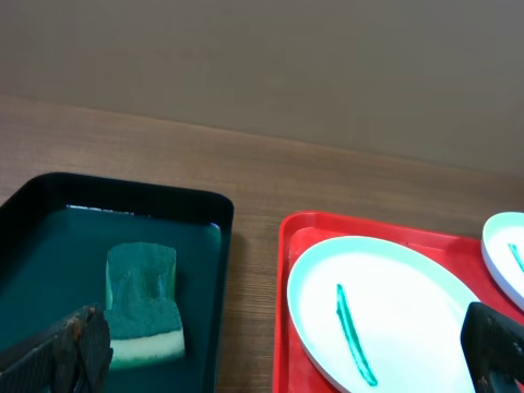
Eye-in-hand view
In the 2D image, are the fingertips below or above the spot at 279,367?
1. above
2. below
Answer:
1. above
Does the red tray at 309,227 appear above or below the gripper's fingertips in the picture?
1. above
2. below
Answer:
1. above
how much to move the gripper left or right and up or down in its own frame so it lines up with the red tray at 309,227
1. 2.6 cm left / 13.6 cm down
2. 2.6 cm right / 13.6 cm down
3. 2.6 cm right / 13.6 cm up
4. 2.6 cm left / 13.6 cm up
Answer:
2. 2.6 cm right / 13.6 cm down
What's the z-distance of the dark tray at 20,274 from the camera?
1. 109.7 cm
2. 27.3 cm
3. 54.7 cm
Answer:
2. 27.3 cm
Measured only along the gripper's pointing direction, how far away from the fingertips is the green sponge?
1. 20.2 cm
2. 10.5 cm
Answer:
2. 10.5 cm
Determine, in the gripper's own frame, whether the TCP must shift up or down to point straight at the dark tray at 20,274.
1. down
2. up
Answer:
1. down
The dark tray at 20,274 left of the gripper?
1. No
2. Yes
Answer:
2. Yes
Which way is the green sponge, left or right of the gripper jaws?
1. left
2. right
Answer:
1. left
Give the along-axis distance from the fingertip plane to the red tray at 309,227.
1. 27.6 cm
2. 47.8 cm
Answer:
1. 27.6 cm
